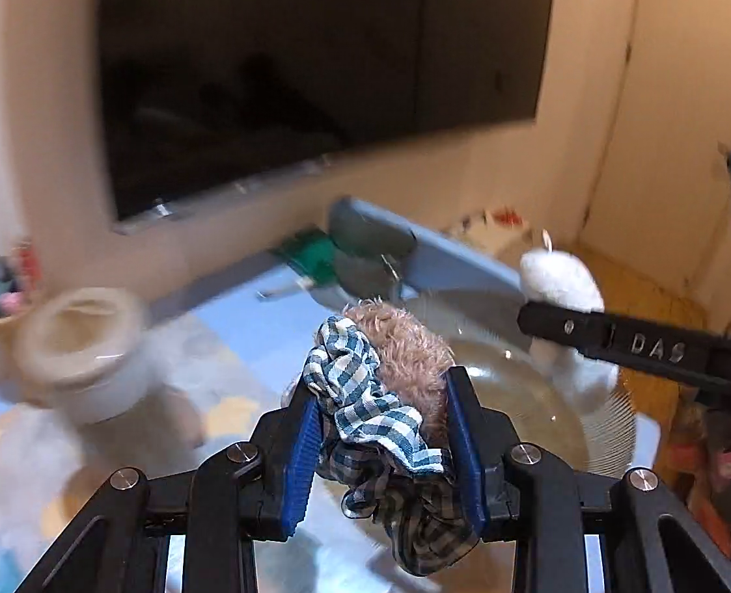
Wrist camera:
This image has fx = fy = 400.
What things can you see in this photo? There is a black gripper, a checked fabric scrunchie, a fuzzy pinkish-brown item, a glass bowl, a white fluffy object, a lidded jar, a table, a dark screen and a door.
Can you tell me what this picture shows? It shows a gripper with blue pads holding a checked, gathered piece of fabric and something fuzzy over a table, with a dark screen on the wall behind.
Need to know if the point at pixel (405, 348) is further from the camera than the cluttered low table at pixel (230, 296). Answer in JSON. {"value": false}
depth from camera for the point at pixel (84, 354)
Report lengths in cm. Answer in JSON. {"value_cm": 14.2}
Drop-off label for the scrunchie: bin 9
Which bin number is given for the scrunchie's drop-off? The scrunchie's drop-off is bin 9.
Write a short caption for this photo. A black gripper holds a checked scrunchie and a fuzzy pinkish-brown item above a cluttered table.
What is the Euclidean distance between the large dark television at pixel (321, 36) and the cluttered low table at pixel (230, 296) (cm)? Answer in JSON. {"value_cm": 33.6}
